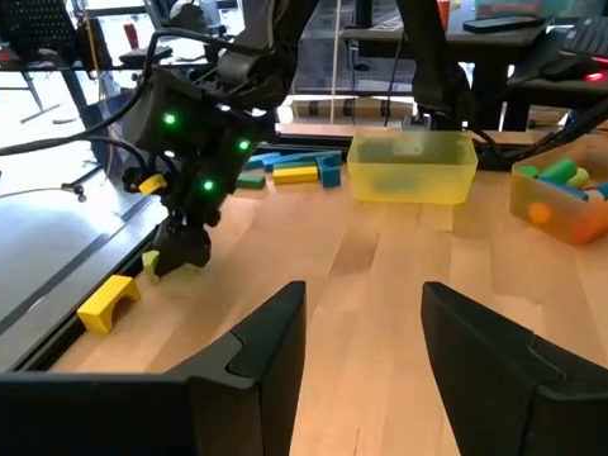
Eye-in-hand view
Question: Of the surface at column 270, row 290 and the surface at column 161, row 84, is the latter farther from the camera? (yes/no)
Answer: no

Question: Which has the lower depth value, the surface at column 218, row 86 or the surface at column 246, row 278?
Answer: the surface at column 218, row 86

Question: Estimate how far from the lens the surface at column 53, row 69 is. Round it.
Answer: about 2.18 m

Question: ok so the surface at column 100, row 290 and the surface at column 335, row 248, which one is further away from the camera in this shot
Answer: the surface at column 335, row 248

